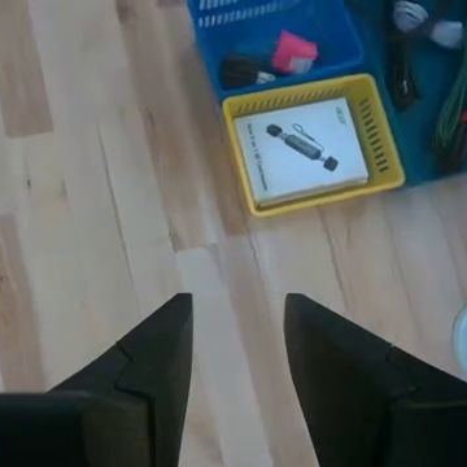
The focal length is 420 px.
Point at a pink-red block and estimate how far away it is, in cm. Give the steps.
Position in the image: (293, 55)
Endpoints: (275, 48), (312, 63)
Size in the image = sqrt((312 - 275)^2 + (63 - 48)^2) = 40 px
Real size: about 4.1 cm
Depth = focal length * real size / size in the image = 420 * 4.1 / 40 = 43.0 cm
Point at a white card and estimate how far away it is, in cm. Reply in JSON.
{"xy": [304, 136], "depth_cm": 40.8}
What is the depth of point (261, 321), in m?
0.413
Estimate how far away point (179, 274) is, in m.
0.411
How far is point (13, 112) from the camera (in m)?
0.416
